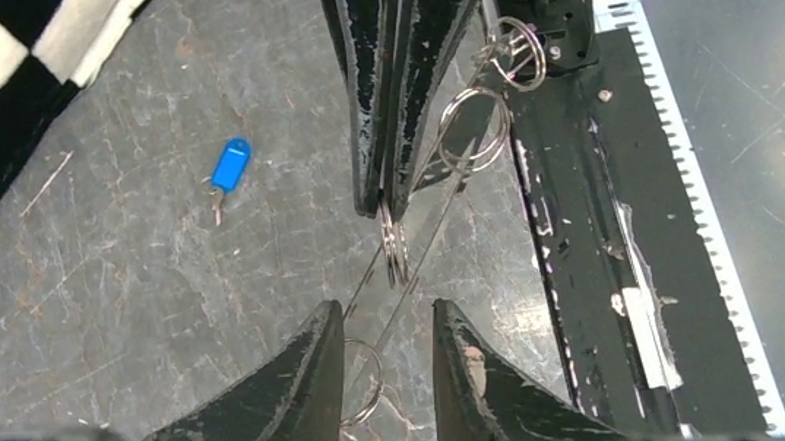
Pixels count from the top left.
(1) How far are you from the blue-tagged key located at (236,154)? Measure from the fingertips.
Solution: 40.1 centimetres.
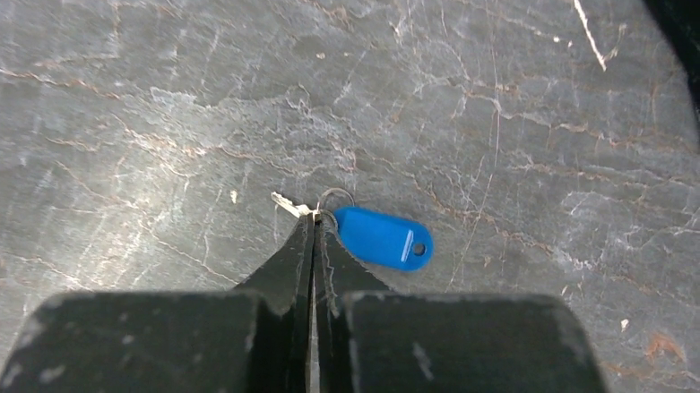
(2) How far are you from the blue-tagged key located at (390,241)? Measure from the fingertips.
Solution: 3.4 centimetres.
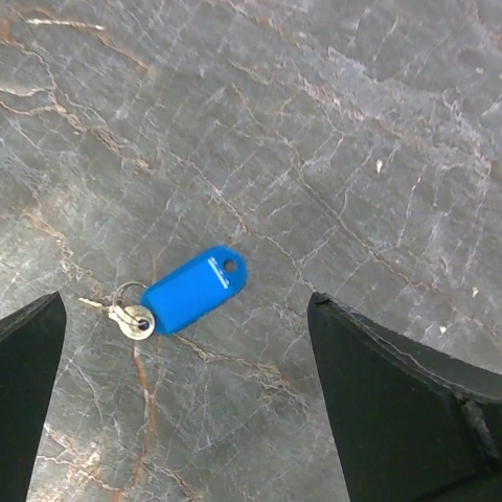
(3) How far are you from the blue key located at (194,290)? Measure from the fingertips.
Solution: 3.7 centimetres.
